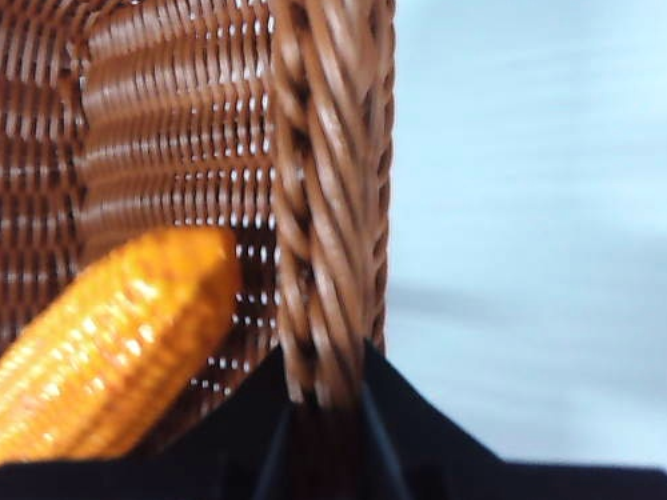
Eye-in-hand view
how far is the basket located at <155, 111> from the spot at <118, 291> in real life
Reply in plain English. The straight-line distance between the spot at <118, 291> and the basket located at <155, 111> is 8 cm.
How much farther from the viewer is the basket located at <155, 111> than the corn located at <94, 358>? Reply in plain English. Subtracting the depth of the corn located at <94, 358> from that of the basket located at <155, 111> gives 5 cm.
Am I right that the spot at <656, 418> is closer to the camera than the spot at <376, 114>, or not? no
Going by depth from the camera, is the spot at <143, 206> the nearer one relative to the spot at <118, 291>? no
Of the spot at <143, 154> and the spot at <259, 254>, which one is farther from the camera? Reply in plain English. Out of the spot at <259, 254> and the spot at <143, 154>, the one further from the camera is the spot at <143, 154>.
